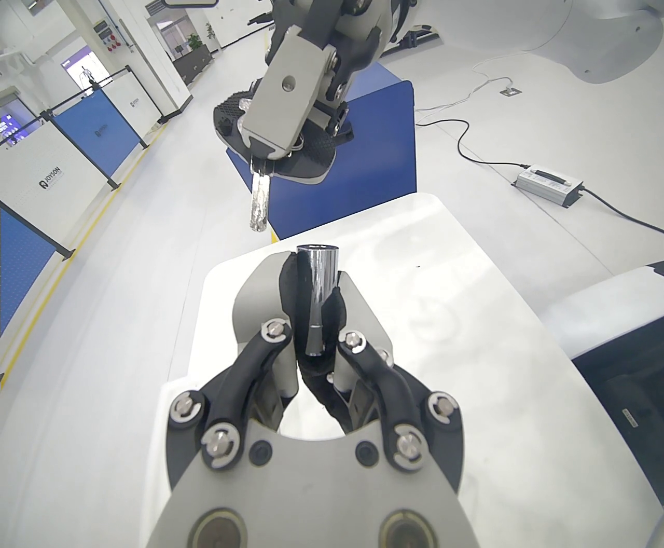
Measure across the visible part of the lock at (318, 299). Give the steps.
Real size ≈ 5.0 cm
Opposite edges: (318, 244), (318, 354)
Apparent size = 354 − 244 = 110 px
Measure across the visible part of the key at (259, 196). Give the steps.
Real size ≈ 2.6 cm
Opposite edges: (258, 231), (261, 173)
Apparent size = √((261 − 258)² + (231 − 173)²) = 58 px
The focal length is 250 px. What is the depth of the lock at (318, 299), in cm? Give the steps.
Depth = focal length × real size / apparent size = 250 × 5.0 / 110 = 11.4 cm
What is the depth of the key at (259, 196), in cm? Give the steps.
Depth = focal length × real size / apparent size = 250 × 2.6 / 58 = 11.2 cm
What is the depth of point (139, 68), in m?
4.21
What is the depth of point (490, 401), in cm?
30.5
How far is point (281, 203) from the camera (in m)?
0.64
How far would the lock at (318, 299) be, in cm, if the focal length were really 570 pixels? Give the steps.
Depth = focal length × real size / apparent size = 570 × 5.0 / 110 = 25.9 cm
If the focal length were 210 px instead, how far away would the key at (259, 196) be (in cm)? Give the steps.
Depth = focal length × real size / apparent size = 210 × 2.6 / 58 = 9.4 cm
